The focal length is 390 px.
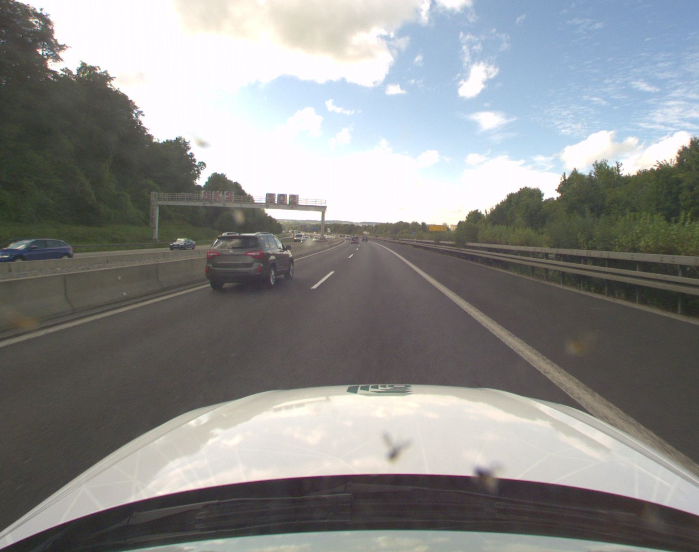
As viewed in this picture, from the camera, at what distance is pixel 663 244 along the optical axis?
8738 millimetres

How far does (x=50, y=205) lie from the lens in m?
57.1

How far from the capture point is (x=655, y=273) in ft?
30.9

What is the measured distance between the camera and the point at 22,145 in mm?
58836

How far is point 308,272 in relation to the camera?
17.6m

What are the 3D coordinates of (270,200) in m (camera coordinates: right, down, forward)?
(-12.85, -12.46, 64.81)

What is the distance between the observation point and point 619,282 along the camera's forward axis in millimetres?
10187

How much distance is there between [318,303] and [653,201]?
41857mm

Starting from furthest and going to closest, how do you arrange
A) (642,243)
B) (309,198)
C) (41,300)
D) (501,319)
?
(309,198)
(642,243)
(41,300)
(501,319)

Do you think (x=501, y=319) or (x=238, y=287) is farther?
(x=238, y=287)

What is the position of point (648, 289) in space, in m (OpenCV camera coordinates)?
(7.54, 0.35, 9.51)

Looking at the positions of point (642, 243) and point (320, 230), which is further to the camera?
point (320, 230)

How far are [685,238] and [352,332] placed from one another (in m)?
7.92

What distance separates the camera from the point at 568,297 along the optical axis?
9.50 m

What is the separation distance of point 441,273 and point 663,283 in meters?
8.58

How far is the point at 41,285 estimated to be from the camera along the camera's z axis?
827 cm

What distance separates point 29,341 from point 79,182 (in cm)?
6870

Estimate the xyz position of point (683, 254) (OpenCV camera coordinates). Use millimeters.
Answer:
(7781, -486, 8661)

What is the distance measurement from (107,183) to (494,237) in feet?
253

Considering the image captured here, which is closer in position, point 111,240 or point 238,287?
point 238,287

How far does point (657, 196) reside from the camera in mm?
35497

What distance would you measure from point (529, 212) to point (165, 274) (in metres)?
63.6

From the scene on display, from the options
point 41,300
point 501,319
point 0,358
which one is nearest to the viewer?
point 0,358
